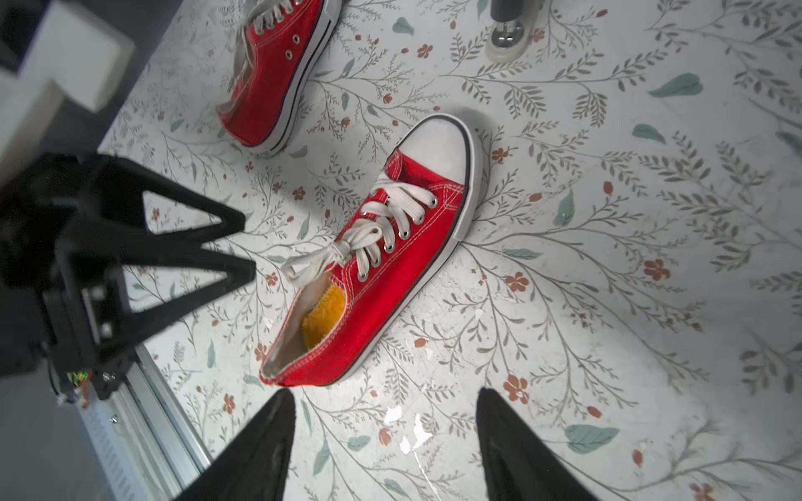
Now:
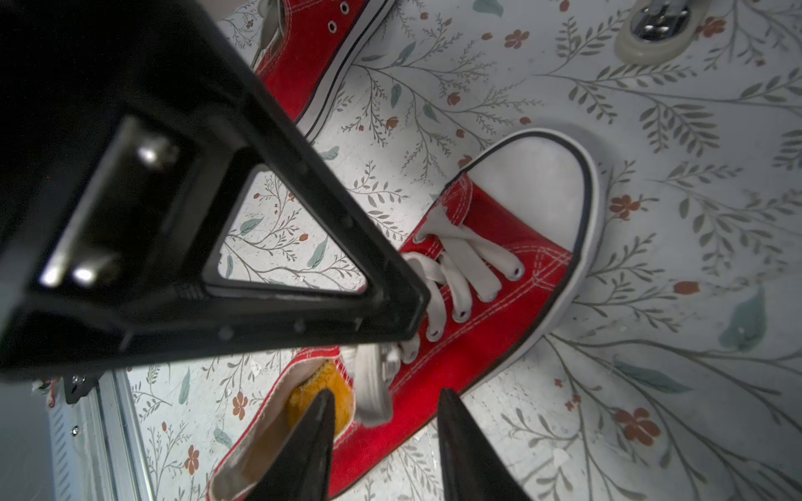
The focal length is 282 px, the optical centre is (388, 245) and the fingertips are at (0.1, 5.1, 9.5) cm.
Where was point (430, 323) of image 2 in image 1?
[386, 241]
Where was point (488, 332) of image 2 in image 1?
[423, 244]
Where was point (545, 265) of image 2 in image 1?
[449, 195]
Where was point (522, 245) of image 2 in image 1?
[434, 185]
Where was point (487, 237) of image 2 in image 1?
[414, 184]
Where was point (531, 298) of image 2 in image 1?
[445, 217]
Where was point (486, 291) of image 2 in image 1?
[416, 216]
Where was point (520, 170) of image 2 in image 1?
[428, 141]
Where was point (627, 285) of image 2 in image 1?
[505, 203]
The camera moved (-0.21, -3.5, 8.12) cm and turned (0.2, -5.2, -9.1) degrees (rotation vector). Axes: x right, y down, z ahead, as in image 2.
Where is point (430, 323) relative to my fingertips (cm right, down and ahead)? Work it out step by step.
Match in image 1: (386, 241)
Lens distortion: small
With the camera's turn undone = (386, 241) rotated by (-0.2, 5.2, 9.1) degrees = (412, 244)
Shift in y = 244 − 323 = -79 px
Pixels from centre = 244 − 245 = -1 px
Depth = (focal length × move down − pixels from centre × move ahead) ÷ shift = (282 × (-3.5) − (-1) × 8.12) ÷ (-79) = (-987 − (-8.12)) ÷ (-79) = -978.88 ÷ (-79) = 12.4 cm
Right of the camera ≈ 1.9 cm
Down from the camera ≈ 3.2 cm
Offset = (right, down, depth) − fingertips = (1.9, 3.2, 12.4) − (0.1, 5.1, 9.5) = (1.8, -1.9, 2.9) cm
If I closed now, would that point be between the fingertips? no
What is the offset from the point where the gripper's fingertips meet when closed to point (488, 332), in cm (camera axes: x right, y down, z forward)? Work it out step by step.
Match in image 1: (423, 244)
Lens distortion: small
With the camera's turn undone = (423, 244) rotated by (-0.2, 5.2, 9.1) degrees = (449, 253)
Shift in y = 253 − 332 = -79 px
Pixels from centre = 253 − 245 = 8 px
Depth = (focal length × move down − pixels from centre × move ahead) ÷ shift = (282 × (-3.5) − 8 × 8.12) ÷ (-79) = (-987 − 64.96) ÷ (-79) = -1051.96 ÷ (-79) = 13.3 cm
Right of the camera ≈ 4.7 cm
Down from the camera ≈ 3.9 cm
Offset = (right, down, depth) − fingertips = (4.7, 3.9, 13.3) − (0.1, 5.1, 9.5) = (4.6, -1.2, 3.8) cm
If I closed now, would that point be between the fingertips? no
